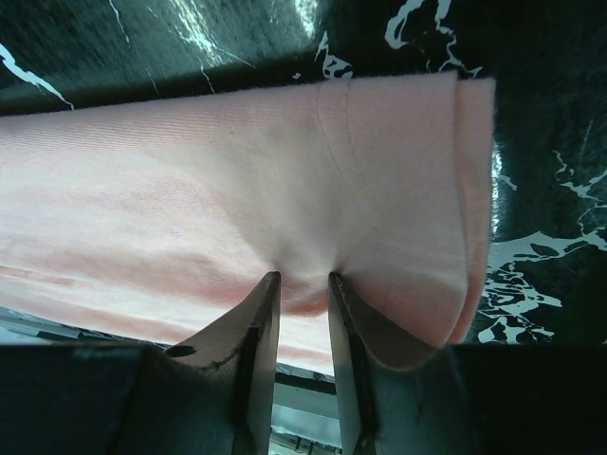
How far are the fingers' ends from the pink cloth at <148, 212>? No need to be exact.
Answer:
7 cm
